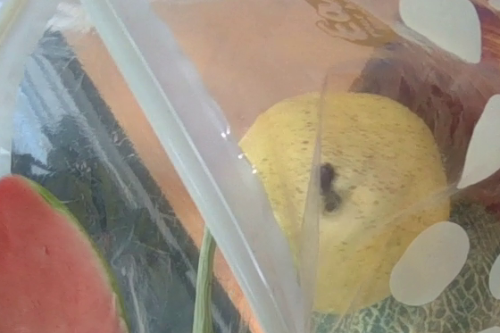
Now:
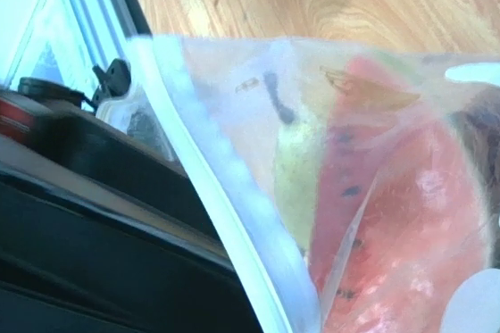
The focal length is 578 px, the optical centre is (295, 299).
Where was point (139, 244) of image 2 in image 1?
moved
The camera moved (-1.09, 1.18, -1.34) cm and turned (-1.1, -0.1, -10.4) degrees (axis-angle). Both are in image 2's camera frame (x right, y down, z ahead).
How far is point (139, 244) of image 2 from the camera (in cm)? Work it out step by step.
In image 1: it moved, so can't triangulate
Estimated depth ≈ 12.5 cm
